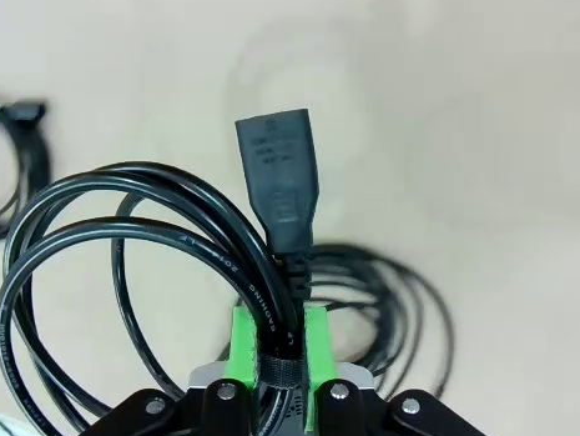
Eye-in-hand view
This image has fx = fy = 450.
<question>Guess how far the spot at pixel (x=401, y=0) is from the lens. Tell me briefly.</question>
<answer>The spot at pixel (x=401, y=0) is at a depth of 29.2 centimetres.</answer>
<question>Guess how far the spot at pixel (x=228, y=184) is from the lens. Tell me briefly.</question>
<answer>The spot at pixel (x=228, y=184) is at a depth of 33.4 centimetres.</answer>
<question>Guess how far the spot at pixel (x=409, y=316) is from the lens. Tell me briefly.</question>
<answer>The spot at pixel (x=409, y=316) is at a depth of 34.3 centimetres.</answer>
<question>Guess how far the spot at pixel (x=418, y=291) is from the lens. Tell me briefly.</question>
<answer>The spot at pixel (x=418, y=291) is at a depth of 33.8 centimetres.</answer>
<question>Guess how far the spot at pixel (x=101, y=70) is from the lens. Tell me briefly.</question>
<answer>The spot at pixel (x=101, y=70) is at a depth of 32.2 centimetres.</answer>
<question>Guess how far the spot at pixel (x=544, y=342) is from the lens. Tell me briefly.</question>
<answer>The spot at pixel (x=544, y=342) is at a depth of 33.8 centimetres.</answer>
